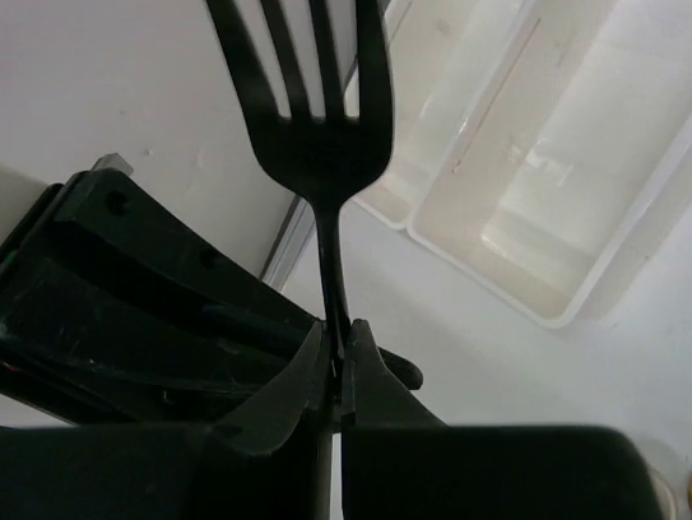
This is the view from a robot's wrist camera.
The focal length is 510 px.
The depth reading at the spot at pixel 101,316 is 14.2 cm.
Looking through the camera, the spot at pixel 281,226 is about 73.3 cm away.
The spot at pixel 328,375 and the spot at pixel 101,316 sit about 7.7 cm from each other.
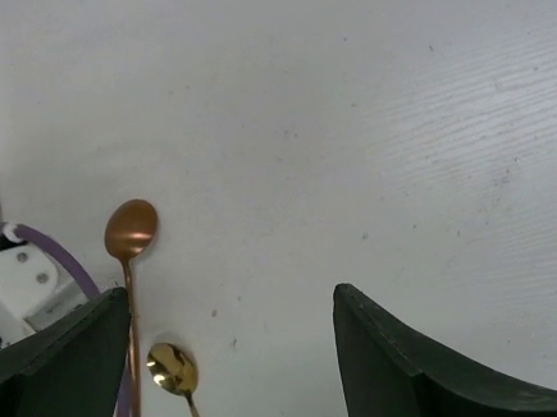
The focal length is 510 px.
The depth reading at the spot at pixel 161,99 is 40.4 cm.
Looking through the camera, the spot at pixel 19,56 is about 45.6 cm away.
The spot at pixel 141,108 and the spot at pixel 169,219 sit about 9.5 cm from each other.
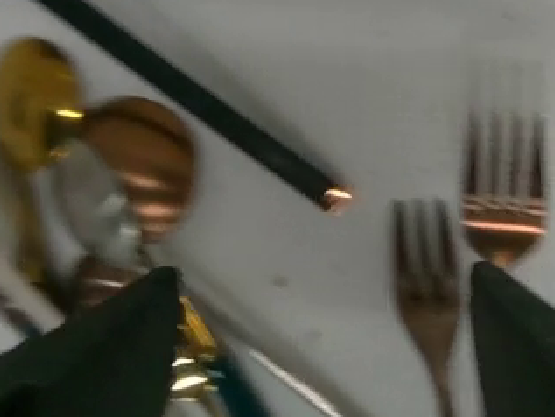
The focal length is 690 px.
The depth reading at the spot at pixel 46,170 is 26.4 cm.
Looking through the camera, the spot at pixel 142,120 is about 24.2 cm away.
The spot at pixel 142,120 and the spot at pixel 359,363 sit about 12.2 cm from each other.
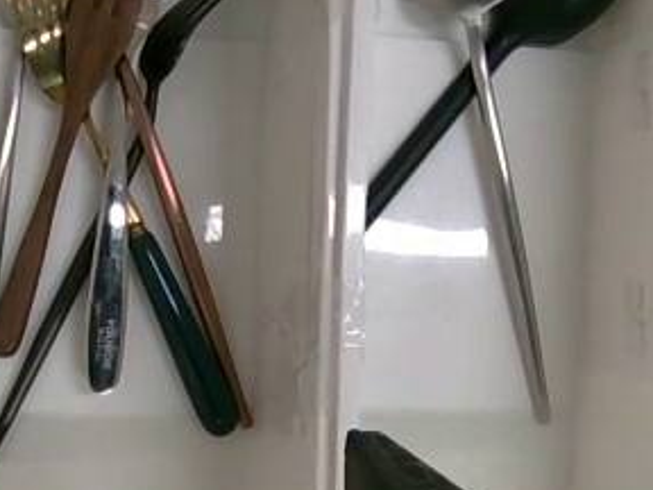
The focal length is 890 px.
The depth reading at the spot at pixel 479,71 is 37.1 cm.
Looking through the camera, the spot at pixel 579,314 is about 38.0 cm away.
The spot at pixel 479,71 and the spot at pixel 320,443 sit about 17.6 cm from each other.
